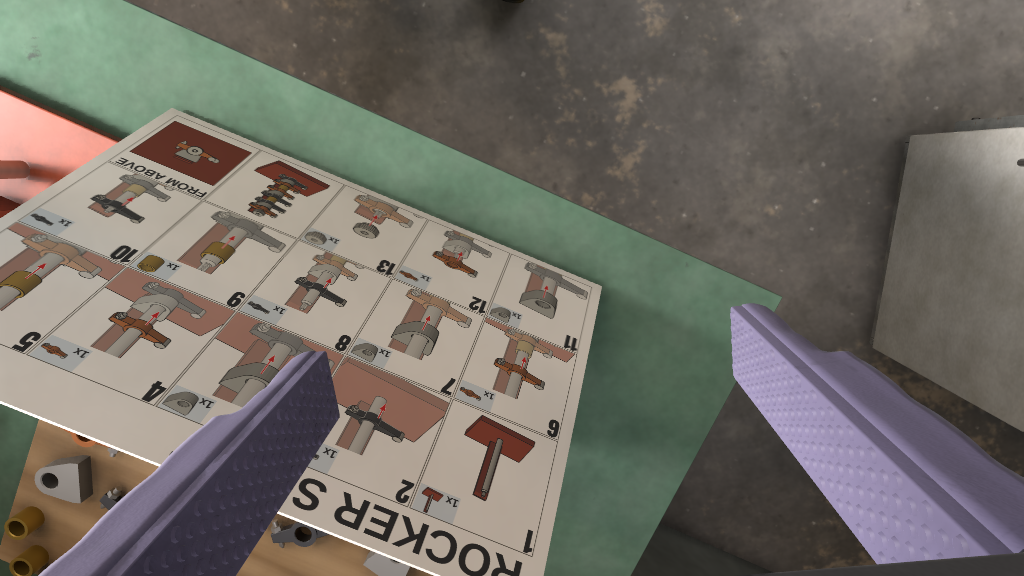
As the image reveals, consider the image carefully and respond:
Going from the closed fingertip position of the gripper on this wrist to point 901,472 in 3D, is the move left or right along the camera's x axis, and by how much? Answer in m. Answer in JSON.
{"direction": "right", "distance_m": 0.059}

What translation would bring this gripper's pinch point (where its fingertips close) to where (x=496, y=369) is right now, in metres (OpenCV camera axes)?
(-0.017, 0.037, 0.271)

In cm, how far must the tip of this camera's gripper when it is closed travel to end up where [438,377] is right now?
25.9

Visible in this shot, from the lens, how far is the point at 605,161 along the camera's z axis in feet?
4.591

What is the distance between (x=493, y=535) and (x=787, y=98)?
4.152 feet

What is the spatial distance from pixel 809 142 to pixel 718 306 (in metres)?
0.958

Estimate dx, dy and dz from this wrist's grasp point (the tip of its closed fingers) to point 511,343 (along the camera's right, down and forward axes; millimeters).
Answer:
(-6, 19, 295)

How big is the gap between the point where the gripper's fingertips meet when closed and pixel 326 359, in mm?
65

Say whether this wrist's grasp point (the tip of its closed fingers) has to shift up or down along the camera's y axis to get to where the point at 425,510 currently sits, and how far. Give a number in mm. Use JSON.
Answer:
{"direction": "down", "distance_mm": 109}

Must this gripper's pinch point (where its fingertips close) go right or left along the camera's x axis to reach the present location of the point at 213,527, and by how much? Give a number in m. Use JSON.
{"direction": "left", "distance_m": 0.067}

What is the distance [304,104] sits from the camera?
573 millimetres

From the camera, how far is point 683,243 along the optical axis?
1426mm

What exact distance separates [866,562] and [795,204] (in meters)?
0.896

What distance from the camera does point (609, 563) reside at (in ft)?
2.120

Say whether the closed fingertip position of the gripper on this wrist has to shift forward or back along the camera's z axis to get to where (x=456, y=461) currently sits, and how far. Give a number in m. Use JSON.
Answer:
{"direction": "forward", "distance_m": 0.206}

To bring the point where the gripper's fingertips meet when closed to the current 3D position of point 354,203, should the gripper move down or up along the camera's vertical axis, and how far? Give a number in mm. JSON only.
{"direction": "up", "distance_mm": 98}

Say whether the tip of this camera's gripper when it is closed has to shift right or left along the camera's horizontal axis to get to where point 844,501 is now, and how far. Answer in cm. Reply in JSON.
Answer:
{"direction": "right", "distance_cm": 6.2}

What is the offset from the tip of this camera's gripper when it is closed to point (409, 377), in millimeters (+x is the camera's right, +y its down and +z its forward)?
(-77, 38, 241)

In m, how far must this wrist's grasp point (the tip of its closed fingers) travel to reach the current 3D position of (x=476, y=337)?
0.290

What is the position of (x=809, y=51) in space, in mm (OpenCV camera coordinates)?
(622, -495, 1337)
